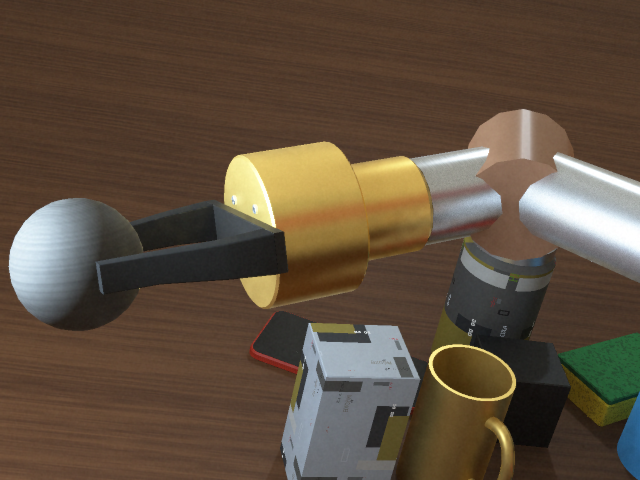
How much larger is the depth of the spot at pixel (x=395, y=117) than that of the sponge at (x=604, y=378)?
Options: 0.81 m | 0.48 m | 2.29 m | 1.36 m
0.48 m

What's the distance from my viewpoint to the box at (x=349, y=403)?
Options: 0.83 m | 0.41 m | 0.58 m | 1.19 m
0.83 m

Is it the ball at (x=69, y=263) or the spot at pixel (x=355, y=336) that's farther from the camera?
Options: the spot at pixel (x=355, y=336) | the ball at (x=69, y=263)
the spot at pixel (x=355, y=336)

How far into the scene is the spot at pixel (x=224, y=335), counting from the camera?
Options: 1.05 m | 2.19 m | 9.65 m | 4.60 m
1.05 m

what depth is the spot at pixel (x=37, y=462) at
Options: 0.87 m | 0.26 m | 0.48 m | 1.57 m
0.87 m

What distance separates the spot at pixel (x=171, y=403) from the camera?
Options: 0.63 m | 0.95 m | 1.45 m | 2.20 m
0.95 m

